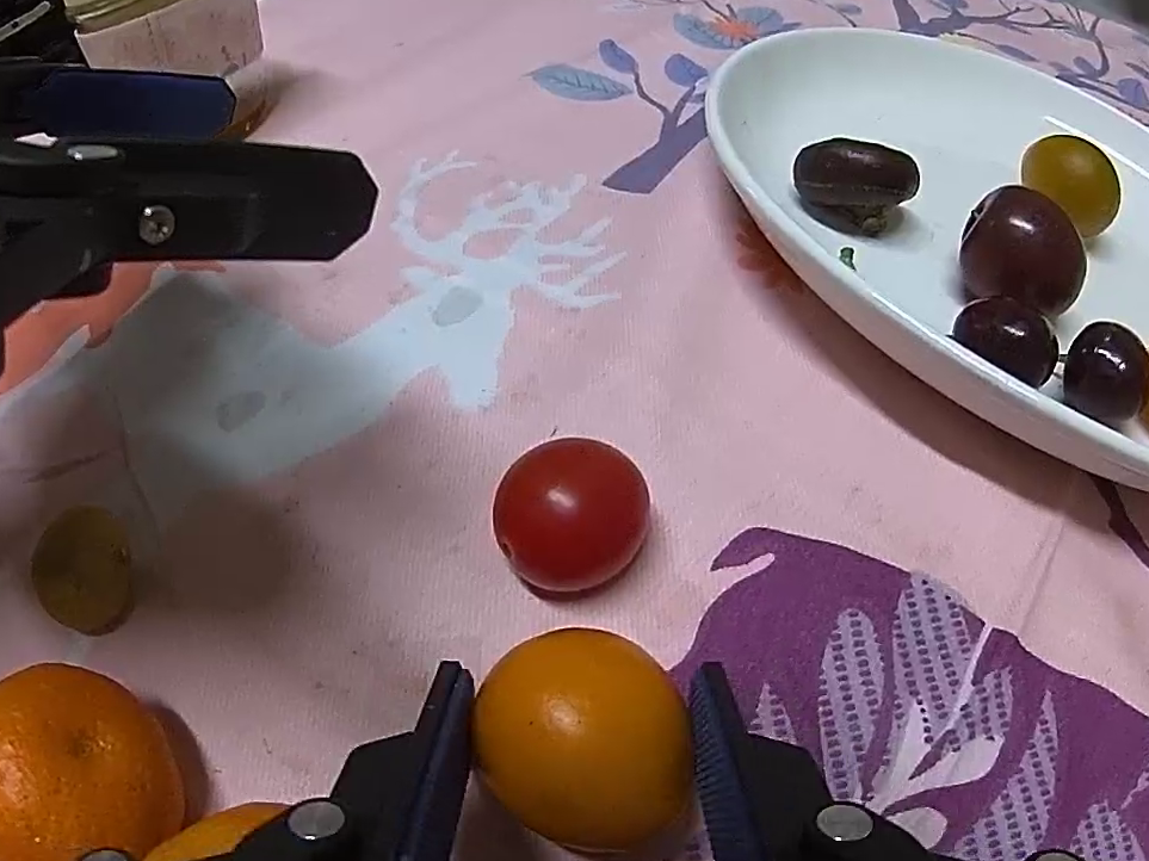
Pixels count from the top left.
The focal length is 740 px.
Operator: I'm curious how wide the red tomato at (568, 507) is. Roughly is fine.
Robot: Best guess: 3 centimeters.
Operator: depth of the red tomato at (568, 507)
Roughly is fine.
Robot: The camera is 14 centimeters from the red tomato at (568, 507).
